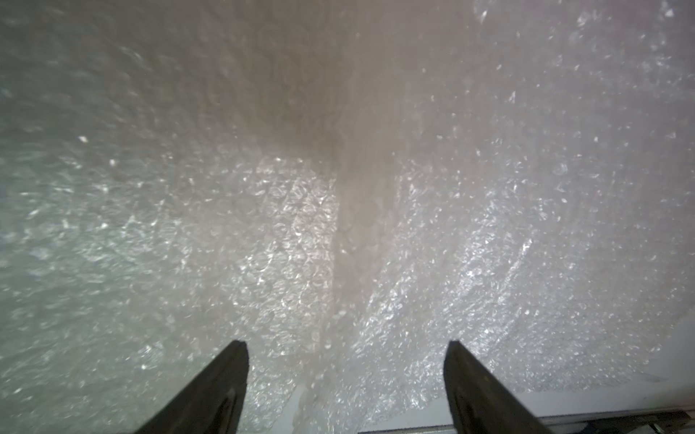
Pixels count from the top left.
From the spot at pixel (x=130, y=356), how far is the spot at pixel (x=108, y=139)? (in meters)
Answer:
roughly 0.130 m
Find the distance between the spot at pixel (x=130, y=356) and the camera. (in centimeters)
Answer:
roughly 15.2 cm
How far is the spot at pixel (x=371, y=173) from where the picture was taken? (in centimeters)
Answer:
roughly 12.8 cm
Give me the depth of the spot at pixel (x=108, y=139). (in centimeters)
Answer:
roughly 9.9 cm
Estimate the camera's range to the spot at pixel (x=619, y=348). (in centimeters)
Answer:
roughly 26.0 cm
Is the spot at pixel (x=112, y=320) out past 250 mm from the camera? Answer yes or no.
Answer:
no
